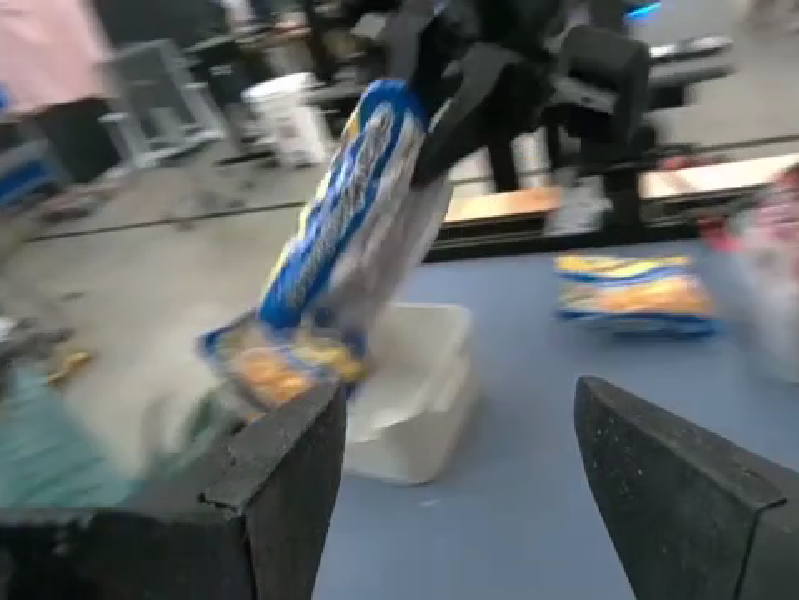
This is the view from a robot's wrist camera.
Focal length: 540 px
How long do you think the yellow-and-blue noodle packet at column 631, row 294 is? around 4.9 inches
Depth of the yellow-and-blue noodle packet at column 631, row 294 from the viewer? 18.8 inches from the camera.
